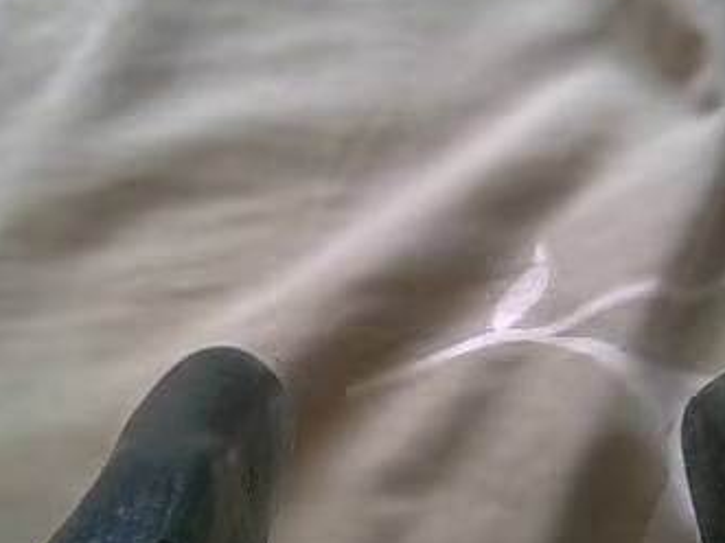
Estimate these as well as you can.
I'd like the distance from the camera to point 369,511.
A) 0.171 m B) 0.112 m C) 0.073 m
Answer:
A) 0.171 m
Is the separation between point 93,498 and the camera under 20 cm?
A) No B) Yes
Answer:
B) Yes
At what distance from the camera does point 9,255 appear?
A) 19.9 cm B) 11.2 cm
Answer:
A) 19.9 cm
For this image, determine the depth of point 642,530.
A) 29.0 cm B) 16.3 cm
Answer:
B) 16.3 cm
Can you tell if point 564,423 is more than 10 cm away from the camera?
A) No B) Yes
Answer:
B) Yes
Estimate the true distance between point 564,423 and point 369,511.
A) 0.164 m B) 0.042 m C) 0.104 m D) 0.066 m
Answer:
B) 0.042 m
